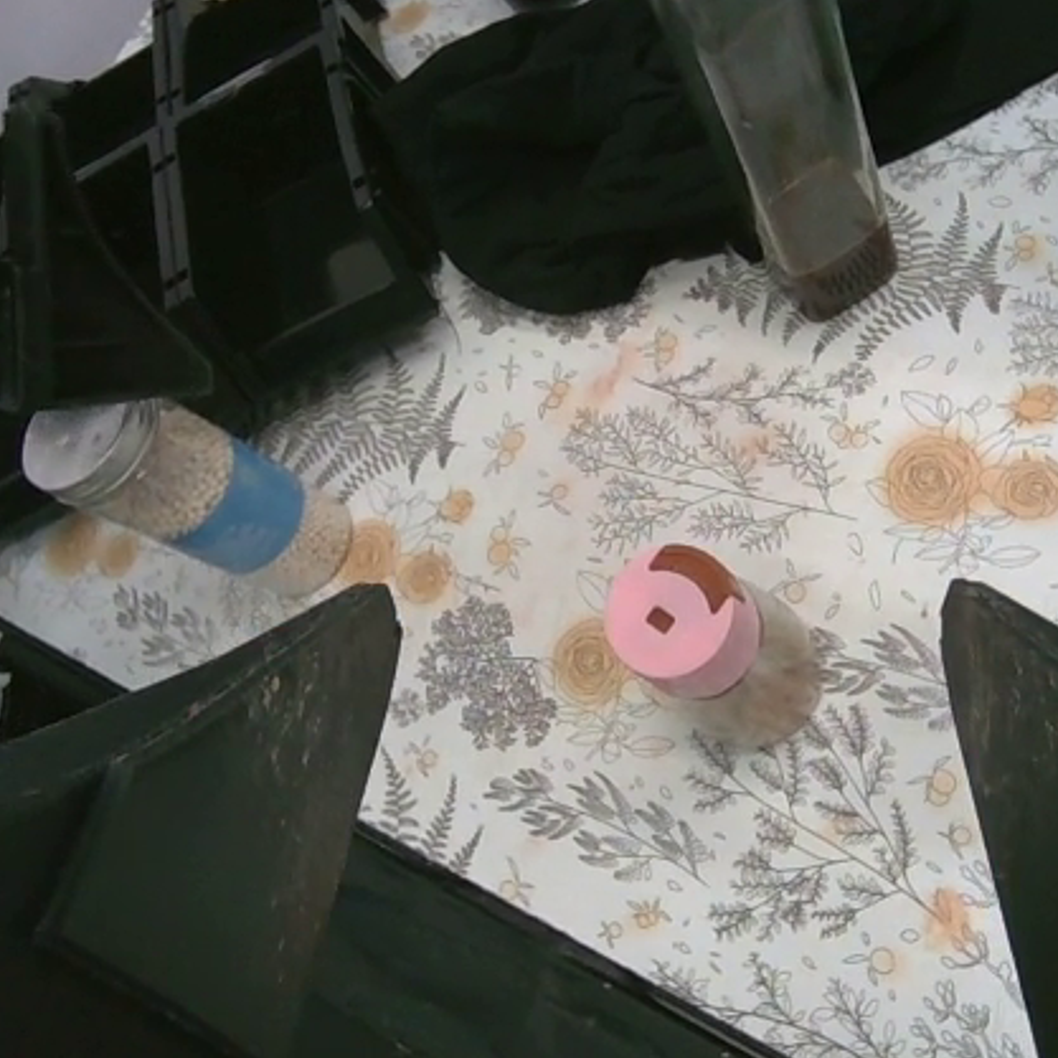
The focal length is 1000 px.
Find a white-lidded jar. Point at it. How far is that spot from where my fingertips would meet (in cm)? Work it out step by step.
Where the fingertips would meet: at (666, 604), depth ≈ 14.9 cm
White-lidded jar: at (148, 465), depth ≈ 41.1 cm
Forward = object depth - fingertip depth = 41.1 - 14.9 = 26.2 cm
Right of the fingertips ≈ -21.8 cm
Down from the fingertips ≈ -2.3 cm
Total distance = √(forward² + right² + down²) = √(26.2² + (-21.8)² + (-2.3)²) = 34.2 cm
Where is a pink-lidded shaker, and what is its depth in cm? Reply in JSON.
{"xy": [711, 640], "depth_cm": 32.5}
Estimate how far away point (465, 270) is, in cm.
54.8
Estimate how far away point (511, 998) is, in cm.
40.9
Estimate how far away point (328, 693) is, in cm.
12.0
